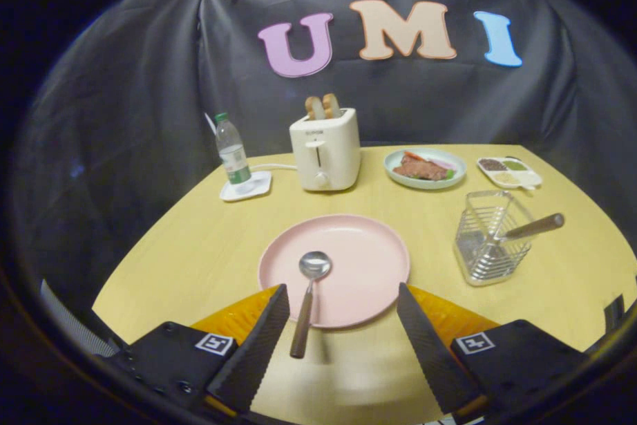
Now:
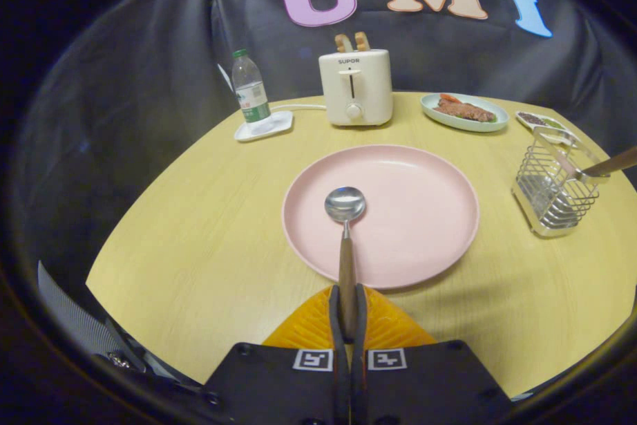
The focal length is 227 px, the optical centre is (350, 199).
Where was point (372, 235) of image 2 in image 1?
[332, 288]
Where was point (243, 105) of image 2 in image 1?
[226, 168]
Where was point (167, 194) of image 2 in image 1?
[164, 245]
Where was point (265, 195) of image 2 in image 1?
[247, 255]
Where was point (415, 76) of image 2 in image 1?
[385, 127]
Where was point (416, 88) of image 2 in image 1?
[386, 140]
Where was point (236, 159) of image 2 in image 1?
[223, 218]
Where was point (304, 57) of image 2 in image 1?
[283, 110]
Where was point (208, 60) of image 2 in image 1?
[195, 108]
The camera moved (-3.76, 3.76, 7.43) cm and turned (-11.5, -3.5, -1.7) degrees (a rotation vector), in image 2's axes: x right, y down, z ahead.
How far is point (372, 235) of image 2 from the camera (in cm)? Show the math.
Same point in image 1: (332, 288)
Lens distortion: too large to triangulate
Depth ≈ 22.4 cm
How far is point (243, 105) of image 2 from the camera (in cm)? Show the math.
Same point in image 1: (226, 168)
Lens distortion: too large to triangulate
Depth ≈ 41.9 cm
